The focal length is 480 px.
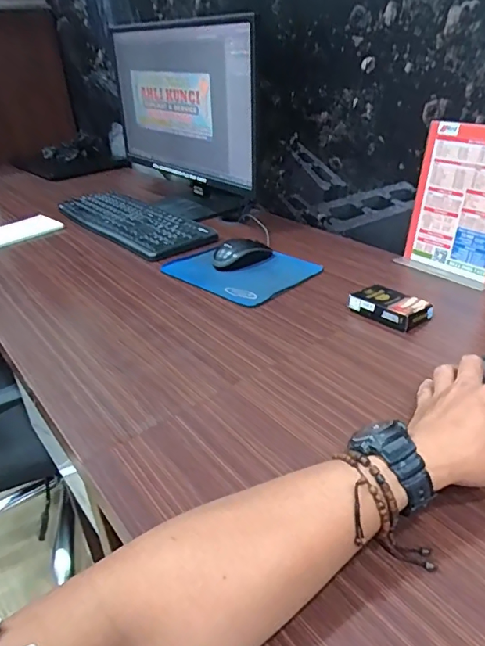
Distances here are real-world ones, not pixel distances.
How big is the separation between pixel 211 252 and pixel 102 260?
0.20 m

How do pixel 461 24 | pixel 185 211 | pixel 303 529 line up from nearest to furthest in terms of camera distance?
pixel 303 529
pixel 461 24
pixel 185 211

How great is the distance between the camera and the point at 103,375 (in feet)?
1.81

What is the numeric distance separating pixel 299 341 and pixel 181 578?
1.189 feet

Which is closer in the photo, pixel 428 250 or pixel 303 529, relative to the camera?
pixel 303 529

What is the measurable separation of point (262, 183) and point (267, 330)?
558 millimetres

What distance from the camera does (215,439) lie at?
454mm

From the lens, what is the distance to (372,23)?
744mm

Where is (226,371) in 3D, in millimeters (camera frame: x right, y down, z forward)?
(-18, 55, 545)

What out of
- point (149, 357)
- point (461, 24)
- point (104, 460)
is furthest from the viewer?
point (461, 24)

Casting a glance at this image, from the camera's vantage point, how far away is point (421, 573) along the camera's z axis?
331 millimetres

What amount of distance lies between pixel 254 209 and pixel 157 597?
906 mm

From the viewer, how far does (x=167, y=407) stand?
1.614 ft

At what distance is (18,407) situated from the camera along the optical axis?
848 millimetres

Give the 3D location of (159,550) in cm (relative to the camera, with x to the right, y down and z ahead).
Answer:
(-4.9, 13.3, 27.9)

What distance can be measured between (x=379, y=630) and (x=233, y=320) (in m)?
0.41

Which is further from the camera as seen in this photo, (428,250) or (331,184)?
(331,184)

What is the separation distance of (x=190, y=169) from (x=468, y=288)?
2.132ft

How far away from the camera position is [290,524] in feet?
0.96

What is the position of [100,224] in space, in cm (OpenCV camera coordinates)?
(-29.4, -20.5, 99.1)

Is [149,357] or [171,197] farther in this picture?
[171,197]

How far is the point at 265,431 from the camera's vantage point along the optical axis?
46.7 centimetres

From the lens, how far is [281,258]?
78.6cm
